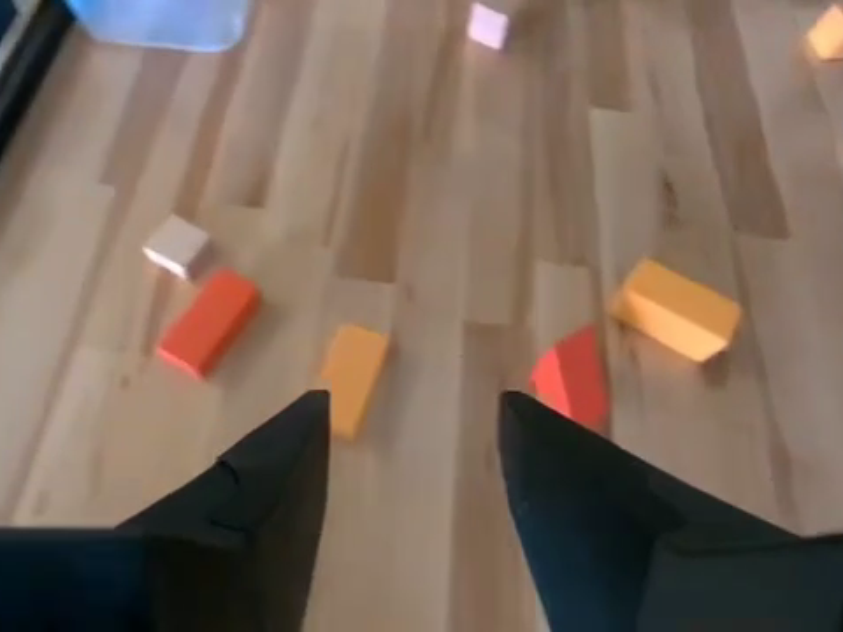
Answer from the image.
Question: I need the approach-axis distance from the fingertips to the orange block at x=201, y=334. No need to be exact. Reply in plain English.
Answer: Around 202 millimeters forward.

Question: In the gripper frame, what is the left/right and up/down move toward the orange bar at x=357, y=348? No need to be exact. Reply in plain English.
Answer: To center the orange bar at x=357, y=348 on the tool axis, the gripper moves 19 millimeters left and 68 millimeters down.

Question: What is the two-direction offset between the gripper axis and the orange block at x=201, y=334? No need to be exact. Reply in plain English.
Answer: Move the gripper 107 millimeters left and 61 millimeters down.

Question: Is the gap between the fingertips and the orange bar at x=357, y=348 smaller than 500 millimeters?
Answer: yes

